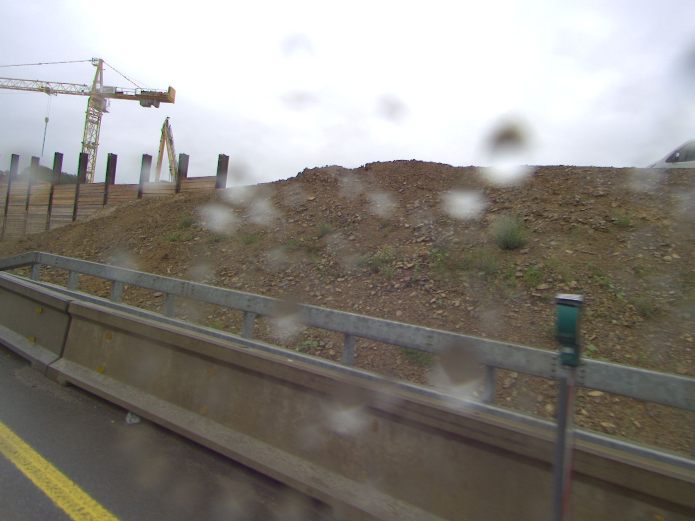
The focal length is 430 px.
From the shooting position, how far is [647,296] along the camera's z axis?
6.64 m

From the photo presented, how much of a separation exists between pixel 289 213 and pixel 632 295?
9239 millimetres

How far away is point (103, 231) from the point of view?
15.6 meters

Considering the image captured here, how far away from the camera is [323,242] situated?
36.1 feet

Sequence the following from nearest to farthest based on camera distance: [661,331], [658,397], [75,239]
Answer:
[661,331], [658,397], [75,239]

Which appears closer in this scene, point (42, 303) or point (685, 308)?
point (42, 303)

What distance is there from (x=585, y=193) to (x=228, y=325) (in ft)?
28.6

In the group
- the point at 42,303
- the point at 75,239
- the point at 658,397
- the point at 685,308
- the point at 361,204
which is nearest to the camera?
the point at 42,303

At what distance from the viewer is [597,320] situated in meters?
6.29

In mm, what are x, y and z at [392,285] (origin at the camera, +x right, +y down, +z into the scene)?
(881, 483, 8401)

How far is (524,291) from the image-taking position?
7336mm

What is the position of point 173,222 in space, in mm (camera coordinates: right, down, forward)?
(-5860, -1250, 14911)

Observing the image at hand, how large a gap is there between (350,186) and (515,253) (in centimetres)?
668

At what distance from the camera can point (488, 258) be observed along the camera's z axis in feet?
26.4

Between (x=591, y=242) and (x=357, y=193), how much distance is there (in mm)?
6957

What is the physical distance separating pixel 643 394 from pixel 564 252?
2.78 metres

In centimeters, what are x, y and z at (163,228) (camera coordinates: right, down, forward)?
(-614, -104, 1475)

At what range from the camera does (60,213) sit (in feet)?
95.1

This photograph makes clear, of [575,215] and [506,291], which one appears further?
[575,215]

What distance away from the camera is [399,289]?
26.9 ft

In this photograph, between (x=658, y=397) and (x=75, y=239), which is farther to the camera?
(x=75, y=239)

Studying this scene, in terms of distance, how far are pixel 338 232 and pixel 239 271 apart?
2.69 metres

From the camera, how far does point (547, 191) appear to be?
34.5 ft
